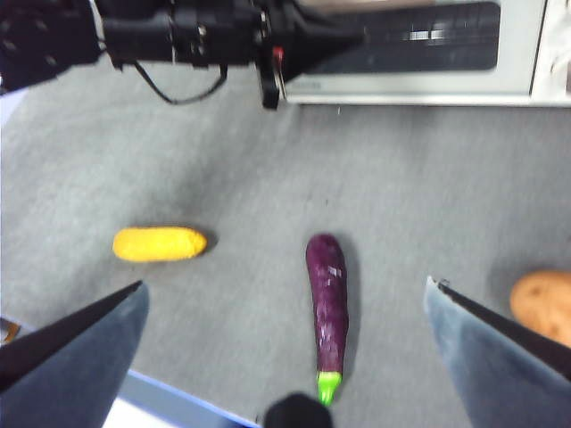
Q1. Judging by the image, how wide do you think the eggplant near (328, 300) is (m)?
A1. 0.033

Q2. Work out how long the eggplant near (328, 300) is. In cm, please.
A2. 15.2

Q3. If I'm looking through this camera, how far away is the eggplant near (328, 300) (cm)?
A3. 39.0

